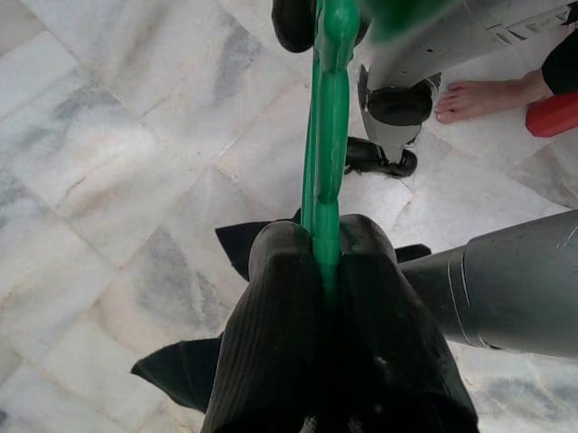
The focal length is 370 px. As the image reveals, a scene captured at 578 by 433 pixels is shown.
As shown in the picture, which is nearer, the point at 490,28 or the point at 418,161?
the point at 490,28

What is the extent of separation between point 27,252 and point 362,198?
731 mm

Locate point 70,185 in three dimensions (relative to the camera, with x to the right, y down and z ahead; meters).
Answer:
(-0.478, -0.066, 0.787)

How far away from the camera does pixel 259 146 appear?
0.789m

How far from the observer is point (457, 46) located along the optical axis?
0.317 m

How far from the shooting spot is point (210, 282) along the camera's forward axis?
0.777 m

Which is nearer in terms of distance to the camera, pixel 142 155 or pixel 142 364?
pixel 142 364

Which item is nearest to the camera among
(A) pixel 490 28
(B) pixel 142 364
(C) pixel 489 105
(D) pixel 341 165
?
(D) pixel 341 165

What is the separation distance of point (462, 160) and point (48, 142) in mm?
907

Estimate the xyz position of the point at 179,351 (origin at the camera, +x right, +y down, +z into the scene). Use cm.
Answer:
(-5.5, 6.7, 18.0)

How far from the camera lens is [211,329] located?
2.535 feet

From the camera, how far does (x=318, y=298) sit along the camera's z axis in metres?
0.063

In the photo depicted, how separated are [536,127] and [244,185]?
0.644m

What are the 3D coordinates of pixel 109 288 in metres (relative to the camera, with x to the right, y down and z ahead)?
(-0.387, 0.156, 0.776)

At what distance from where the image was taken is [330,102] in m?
0.068

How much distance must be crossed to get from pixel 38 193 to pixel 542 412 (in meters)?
1.179

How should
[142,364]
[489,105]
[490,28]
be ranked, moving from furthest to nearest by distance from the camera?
1. [489,105]
2. [490,28]
3. [142,364]

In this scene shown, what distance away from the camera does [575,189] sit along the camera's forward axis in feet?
2.602

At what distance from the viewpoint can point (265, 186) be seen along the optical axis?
2.575ft

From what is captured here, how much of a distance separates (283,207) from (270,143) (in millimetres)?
142

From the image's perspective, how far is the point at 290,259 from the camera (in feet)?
0.223

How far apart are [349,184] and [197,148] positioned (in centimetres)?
33.7

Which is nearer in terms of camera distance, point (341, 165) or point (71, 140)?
point (341, 165)
